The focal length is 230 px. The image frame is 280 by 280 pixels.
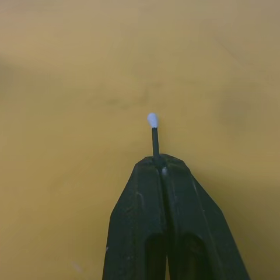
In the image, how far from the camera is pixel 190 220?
0.061 metres

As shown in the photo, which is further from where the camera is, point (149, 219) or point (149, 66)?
point (149, 66)

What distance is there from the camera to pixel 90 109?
134 mm

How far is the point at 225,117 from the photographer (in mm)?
125

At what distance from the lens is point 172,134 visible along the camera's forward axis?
12.0cm

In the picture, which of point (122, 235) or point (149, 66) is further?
point (149, 66)

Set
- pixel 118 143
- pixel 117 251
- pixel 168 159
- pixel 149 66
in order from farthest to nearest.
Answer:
1. pixel 149 66
2. pixel 118 143
3. pixel 168 159
4. pixel 117 251

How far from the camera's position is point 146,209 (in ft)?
0.211

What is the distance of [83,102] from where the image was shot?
0.452 feet

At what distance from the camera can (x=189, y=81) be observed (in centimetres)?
14.2

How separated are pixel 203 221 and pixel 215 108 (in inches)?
3.23

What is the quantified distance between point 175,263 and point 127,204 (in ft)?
0.069

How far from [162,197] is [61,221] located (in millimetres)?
51

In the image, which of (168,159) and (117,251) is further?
(168,159)

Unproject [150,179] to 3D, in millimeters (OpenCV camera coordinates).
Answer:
(3, 13, 75)

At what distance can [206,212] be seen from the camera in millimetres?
65

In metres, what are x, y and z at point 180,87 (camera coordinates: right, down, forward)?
(0.025, -0.032, 0.140)

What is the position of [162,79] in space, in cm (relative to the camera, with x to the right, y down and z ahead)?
(1.4, -3.9, 14.5)

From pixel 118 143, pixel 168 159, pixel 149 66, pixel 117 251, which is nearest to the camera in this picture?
pixel 117 251

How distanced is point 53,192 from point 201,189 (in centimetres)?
6.9

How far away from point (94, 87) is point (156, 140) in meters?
0.058

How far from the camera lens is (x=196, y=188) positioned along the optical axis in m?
0.072
